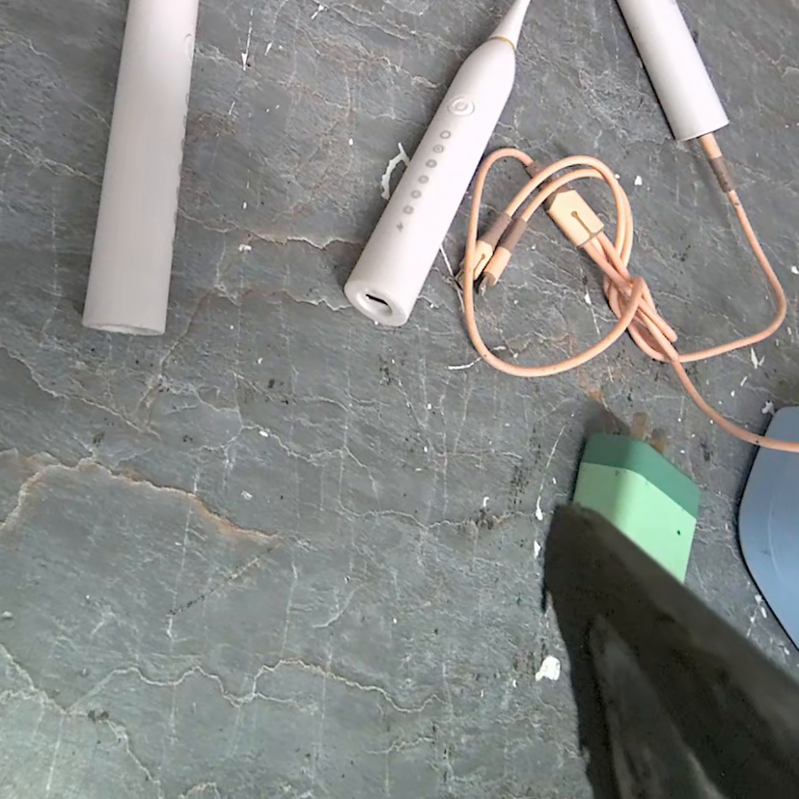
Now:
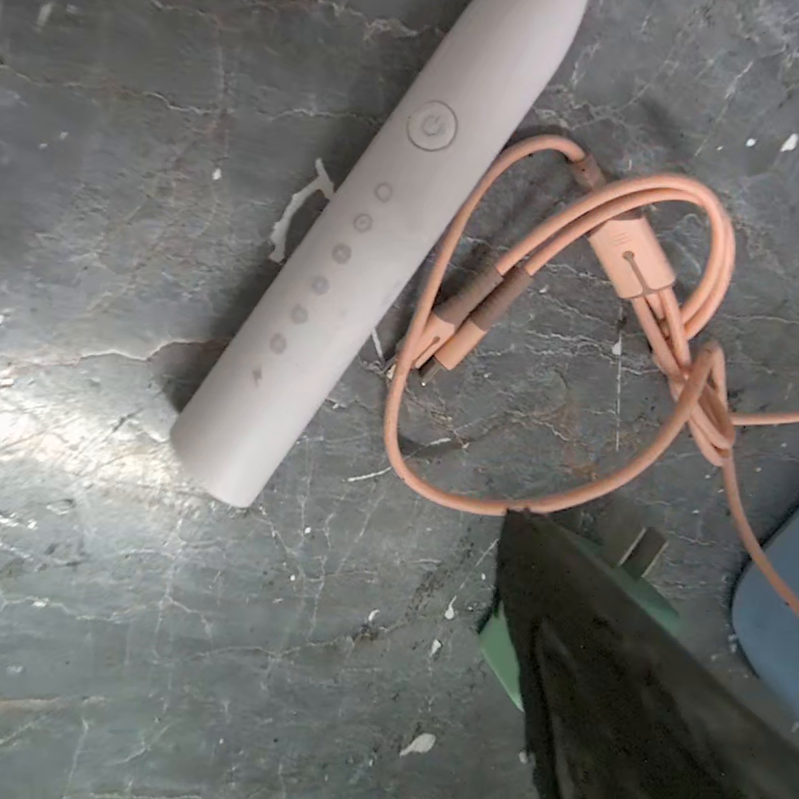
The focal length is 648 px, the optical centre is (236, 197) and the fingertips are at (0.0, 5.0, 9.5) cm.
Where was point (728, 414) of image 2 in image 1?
[667, 330]
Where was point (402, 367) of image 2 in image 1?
[467, 279]
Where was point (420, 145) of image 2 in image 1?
[457, 114]
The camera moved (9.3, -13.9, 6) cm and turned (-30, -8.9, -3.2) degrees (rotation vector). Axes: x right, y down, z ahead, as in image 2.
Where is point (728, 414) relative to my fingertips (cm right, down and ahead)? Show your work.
Match in image 1: (667, 330)
Lens distortion: small
Without the rotation = (667, 330) rotated by (30, 8.9, 3.2) degrees = (844, 7)
Parallax in y = 7 − 414 = -407 px
Pixels from centre = 7 − 197 = -190 px
Depth = (focal length × move down − pixels from centre × move ahead) ÷ parallax = (648 × (-13.9) − (-190) × 6) ÷ (-407) = (-9007.2 − (-1140)) ÷ (-407) = -7867.2 ÷ (-407) = 19.3 cm
Right of the camera ≈ 14.7 cm
Down from the camera ≈ 6.1 cm
From the fingertips = (right, down, depth) − fingertips = (14.7, 6.1, 19.3) − (0.0, 5.0, 9.5) = (14.7, 1.1, 9.8) cm
Would closing now pinch that exact spot? no
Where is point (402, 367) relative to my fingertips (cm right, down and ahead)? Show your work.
Match in image 1: (467, 279)
Lens distortion: small
Without the rotation = (467, 279) rotated by (30, 8.9, 3.2) degrees = (617, -64)
Parallax in y = -64 − 367 = -431 px
Pixels from centre = -64 − 197 = -261 px
Depth = (focal length × move down − pixels from centre × move ahead) ÷ parallax = (648 × (-13.9) − (-261) × 6) ÷ (-431) = (-9007.2 − (-1566)) ÷ (-431) = -7441.2 ÷ (-431) = 17.3 cm
Right of the camera ≈ 4.4 cm
Down from the camera ≈ 4.2 cm
From the fingertips = (right, down, depth) − fingertips = (4.4, 4.2, 17.3) − (0.0, 5.0, 9.5) = (4.4, -0.8, 7.8) cm
Would closing now pinch that exact spot? no
